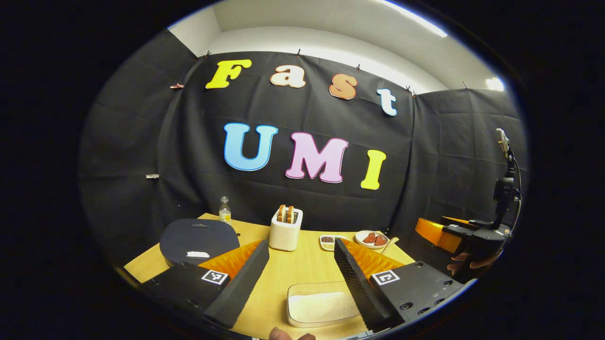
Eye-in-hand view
Question: Figure out the depth difference between pixel <258, 111> and the closer pixel <272, 266>
In millimetres, please. Answer in a sentence.
Answer: My estimate is 345 mm.

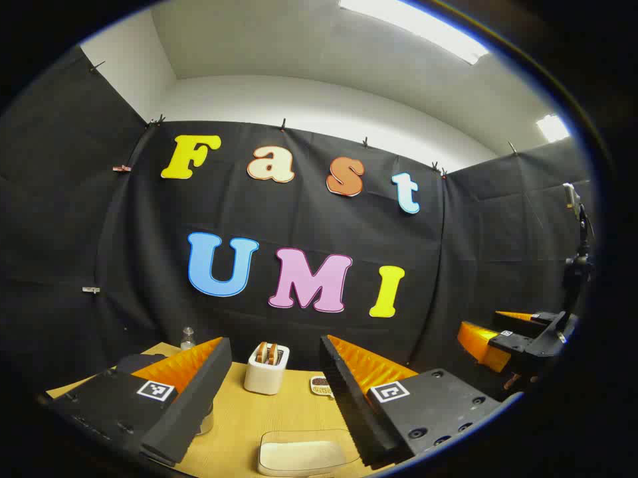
Question: Figure out the depth difference between pixel <440, 138> and the closer white holder at <266, 369>
In millimetres, please. Answer in a sentence.
Answer: My estimate is 744 mm.

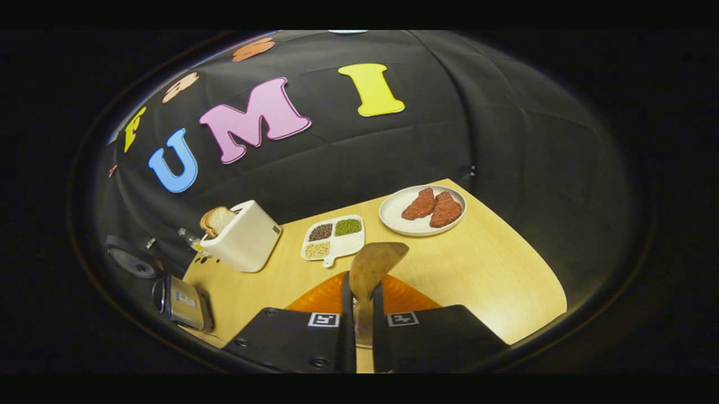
Question: Figure out the depth difference between pixel <384, 86> and the closer pixel <265, 284>
In millimetres, please. Answer in a sentence.
Answer: My estimate is 89 mm.

